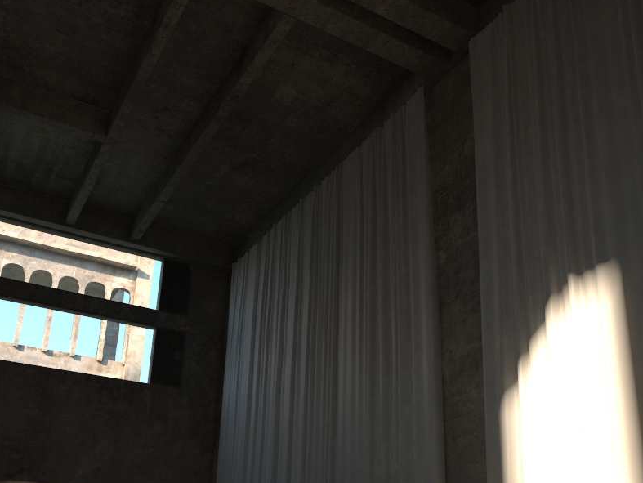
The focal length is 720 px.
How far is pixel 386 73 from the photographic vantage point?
12393 mm

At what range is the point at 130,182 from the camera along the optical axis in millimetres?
15709

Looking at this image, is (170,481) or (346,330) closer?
(346,330)

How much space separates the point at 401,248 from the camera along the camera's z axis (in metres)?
10.8

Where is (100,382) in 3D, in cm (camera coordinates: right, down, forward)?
(-479, 307, 1552)

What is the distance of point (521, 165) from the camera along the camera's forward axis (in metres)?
8.89

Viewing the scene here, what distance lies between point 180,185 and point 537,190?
914 cm

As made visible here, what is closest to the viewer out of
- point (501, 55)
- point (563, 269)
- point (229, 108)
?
point (563, 269)

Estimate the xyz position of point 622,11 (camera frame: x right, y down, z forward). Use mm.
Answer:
(3272, -2481, 8096)

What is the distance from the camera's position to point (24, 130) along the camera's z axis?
1420cm

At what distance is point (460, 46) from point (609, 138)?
12.6 ft

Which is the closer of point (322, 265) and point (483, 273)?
point (483, 273)

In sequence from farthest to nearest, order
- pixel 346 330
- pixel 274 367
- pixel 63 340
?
pixel 63 340 → pixel 274 367 → pixel 346 330

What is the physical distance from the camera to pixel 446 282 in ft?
32.5

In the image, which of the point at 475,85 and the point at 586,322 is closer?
the point at 586,322

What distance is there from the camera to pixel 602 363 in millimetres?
6949

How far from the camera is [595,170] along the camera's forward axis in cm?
778

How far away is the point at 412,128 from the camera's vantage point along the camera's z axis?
11502 mm

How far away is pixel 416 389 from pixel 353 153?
513 centimetres

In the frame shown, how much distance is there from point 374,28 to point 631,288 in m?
5.67

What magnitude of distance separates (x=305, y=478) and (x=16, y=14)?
27.8 ft

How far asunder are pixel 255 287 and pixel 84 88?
5.20 metres

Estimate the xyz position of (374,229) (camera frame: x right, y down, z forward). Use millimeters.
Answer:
(865, -190, 11779)
